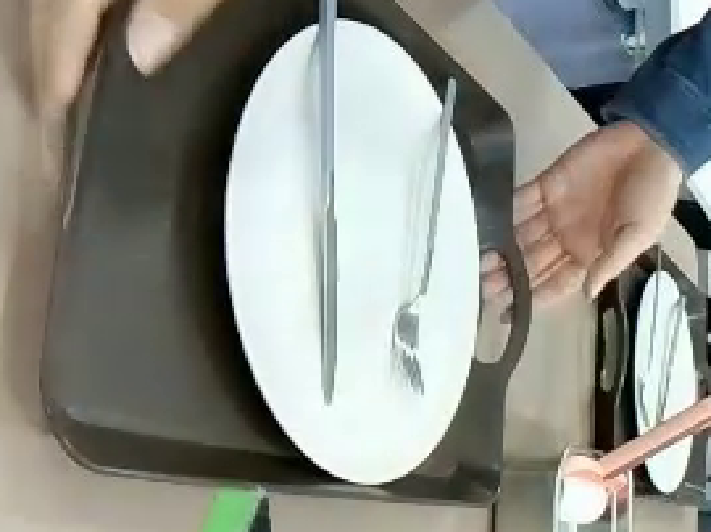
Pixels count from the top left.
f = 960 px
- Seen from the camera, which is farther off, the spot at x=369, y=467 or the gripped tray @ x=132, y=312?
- The spot at x=369, y=467.
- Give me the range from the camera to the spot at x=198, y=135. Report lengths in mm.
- Approx. 448 mm.
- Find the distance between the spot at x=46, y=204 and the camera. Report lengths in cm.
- Approx. 37.3 cm.
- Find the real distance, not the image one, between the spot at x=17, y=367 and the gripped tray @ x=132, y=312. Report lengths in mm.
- Approx. 66 mm.
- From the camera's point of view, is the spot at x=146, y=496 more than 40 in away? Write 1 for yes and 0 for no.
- 0
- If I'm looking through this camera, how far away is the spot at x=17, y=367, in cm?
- Approx. 35.6 cm.
